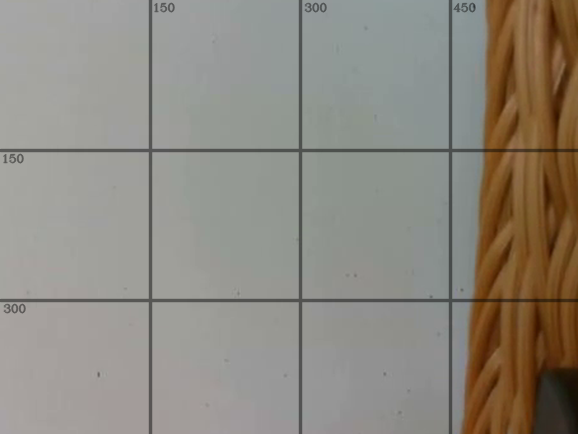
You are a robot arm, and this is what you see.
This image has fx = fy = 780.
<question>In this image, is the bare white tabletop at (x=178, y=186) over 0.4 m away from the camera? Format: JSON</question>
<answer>{"result": false}</answer>
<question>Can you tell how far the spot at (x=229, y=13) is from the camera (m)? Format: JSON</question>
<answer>{"result_m": 0.245}</answer>
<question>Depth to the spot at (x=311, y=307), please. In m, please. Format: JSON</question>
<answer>{"result_m": 0.252}</answer>
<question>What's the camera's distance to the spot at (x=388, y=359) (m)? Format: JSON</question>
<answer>{"result_m": 0.264}</answer>
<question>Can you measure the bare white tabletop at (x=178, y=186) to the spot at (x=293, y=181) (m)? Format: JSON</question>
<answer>{"result_m": 0.038}</answer>
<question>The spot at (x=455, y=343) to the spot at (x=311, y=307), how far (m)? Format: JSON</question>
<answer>{"result_m": 0.060}</answer>
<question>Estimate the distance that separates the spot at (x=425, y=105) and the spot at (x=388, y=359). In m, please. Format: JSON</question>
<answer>{"result_m": 0.090}</answer>
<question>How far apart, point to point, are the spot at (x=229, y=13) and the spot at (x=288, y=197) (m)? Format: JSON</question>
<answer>{"result_m": 0.061}</answer>
